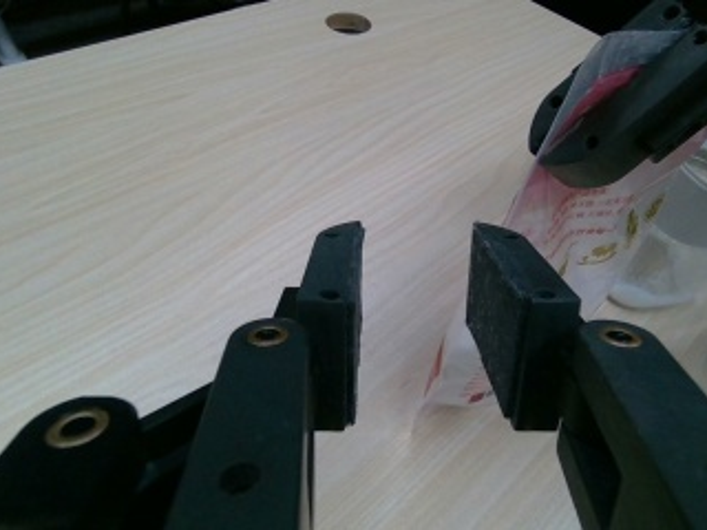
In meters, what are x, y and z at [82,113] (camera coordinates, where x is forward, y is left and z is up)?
(0.384, 0.209, 0.117)

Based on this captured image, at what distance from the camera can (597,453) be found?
7.1 cm

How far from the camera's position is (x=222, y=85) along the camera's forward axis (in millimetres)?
422

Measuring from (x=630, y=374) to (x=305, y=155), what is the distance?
33.5cm

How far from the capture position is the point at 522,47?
516mm

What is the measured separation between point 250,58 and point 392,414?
0.36 m

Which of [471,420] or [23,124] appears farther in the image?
[23,124]

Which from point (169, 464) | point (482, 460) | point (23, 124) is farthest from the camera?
point (23, 124)

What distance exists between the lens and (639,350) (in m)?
0.07

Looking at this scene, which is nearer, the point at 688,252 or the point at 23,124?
the point at 688,252

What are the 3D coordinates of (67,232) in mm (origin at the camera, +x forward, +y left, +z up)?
(310, 178, 20)

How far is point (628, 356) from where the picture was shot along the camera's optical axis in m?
0.07

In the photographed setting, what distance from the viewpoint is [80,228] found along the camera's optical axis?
1.029ft

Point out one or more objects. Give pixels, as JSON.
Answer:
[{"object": "pouch", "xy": [579, 226]}]

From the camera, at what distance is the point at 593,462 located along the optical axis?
0.230ft

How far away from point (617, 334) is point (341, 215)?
0.27 m

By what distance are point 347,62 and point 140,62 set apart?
7.29 inches

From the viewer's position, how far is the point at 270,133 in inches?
15.23
